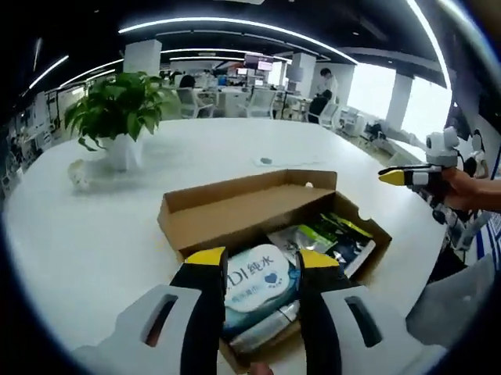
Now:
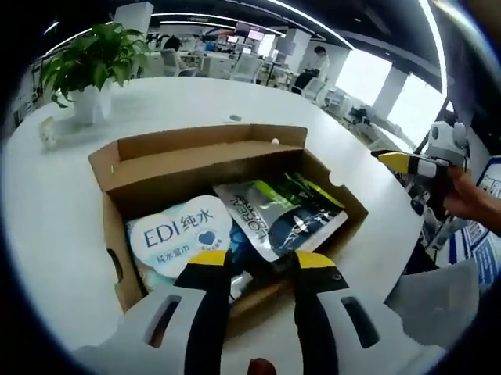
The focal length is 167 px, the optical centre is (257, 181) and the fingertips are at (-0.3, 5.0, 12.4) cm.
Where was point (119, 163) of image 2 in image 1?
[170, 216]
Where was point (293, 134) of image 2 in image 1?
[325, 178]
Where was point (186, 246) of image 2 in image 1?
[255, 286]
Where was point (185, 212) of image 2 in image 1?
[249, 260]
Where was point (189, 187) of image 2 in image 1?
[246, 237]
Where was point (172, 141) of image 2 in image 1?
[218, 193]
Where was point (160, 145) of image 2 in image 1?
[206, 197]
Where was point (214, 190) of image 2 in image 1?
[269, 237]
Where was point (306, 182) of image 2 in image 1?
[339, 219]
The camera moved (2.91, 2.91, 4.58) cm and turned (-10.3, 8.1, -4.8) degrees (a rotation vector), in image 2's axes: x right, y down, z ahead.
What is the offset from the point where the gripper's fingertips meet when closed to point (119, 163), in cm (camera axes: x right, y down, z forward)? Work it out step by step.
In image 1: (170, 216)
Lens distortion: too large to triangulate
Estimated depth ≈ 20.0 cm
Right of the camera ≈ -22.5 cm
Down from the camera ≈ -2.9 cm
From the fingertips = (right, down, depth) − fingertips = (-22.5, -2.9, 20.0) − (-0.3, 5.0, 12.4) = (-22.2, -7.9, 7.6) cm
Would closing now pinch that exact spot? no
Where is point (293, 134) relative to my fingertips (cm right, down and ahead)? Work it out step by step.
In image 1: (325, 178)
Lens distortion: too large to triangulate
Estimated depth ≈ 28.9 cm
Right of the camera ≈ 6.6 cm
Down from the camera ≈ -8.5 cm
From the fingertips = (right, down, depth) − fingertips = (6.6, -8.5, 28.9) − (-0.3, 5.0, 12.4) = (6.9, -13.5, 16.5) cm
Would closing now pinch that exact spot? no
